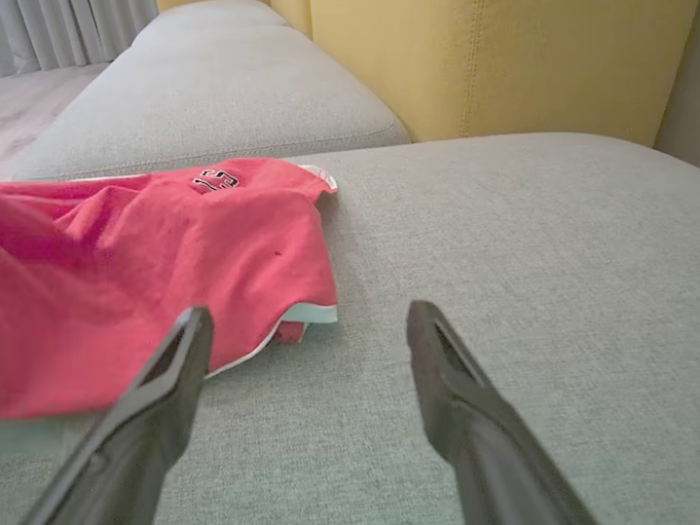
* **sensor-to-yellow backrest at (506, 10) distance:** 561 millimetres
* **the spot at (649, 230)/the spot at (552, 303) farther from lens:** the spot at (649, 230)
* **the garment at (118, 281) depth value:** 231 millimetres
